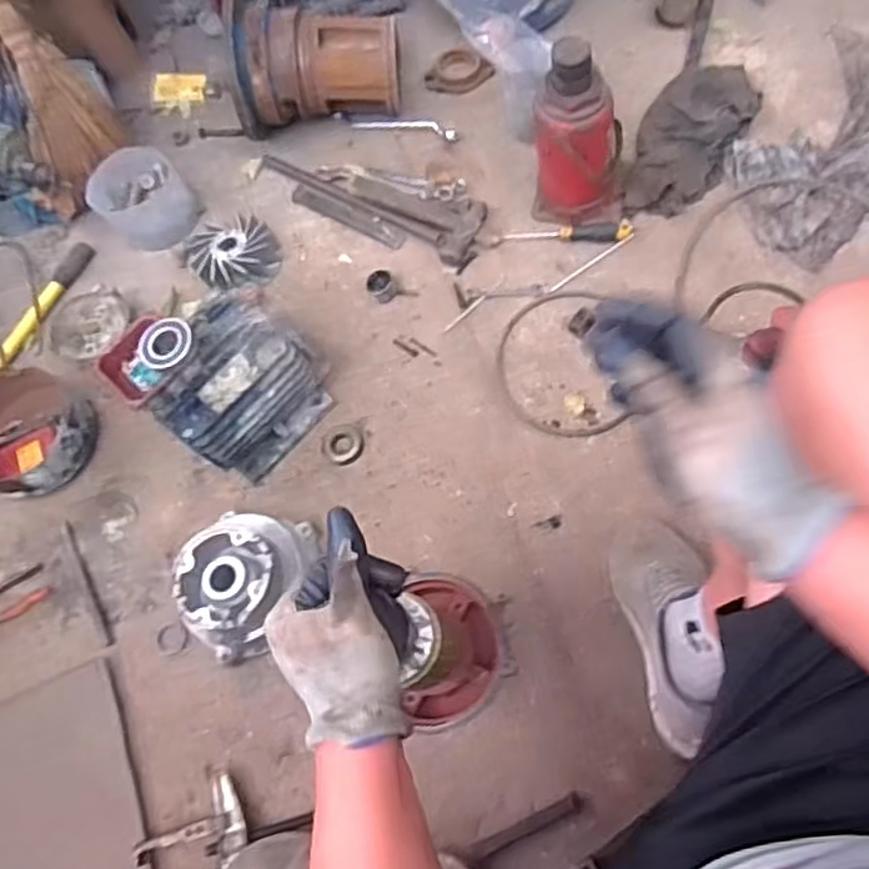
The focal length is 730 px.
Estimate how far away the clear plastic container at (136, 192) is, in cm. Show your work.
Endpoints: (103, 160), (187, 237)
Real size ≈ 20.4 cm
Size in pixels = √((187 − 103)² + (237 − 160)²) = 114 px
Distance from the camera = focal length × real size ÷ size in pixels = 730 × 20.4 ÷ 114 = 130.6 cm
